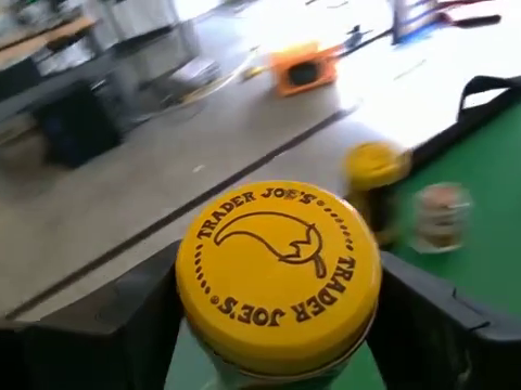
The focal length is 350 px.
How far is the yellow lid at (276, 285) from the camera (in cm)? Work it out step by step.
Physical size ~ 4.4 cm
Endpoints: (178, 285), (380, 285)
Apparent size = 380 - 178 = 202 px
Distance = focal length * physical size / apparent size = 350 * 4.4 / 202 = 7.6 cm
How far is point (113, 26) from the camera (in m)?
3.075
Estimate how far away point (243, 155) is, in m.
2.036
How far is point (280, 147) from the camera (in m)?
1.998
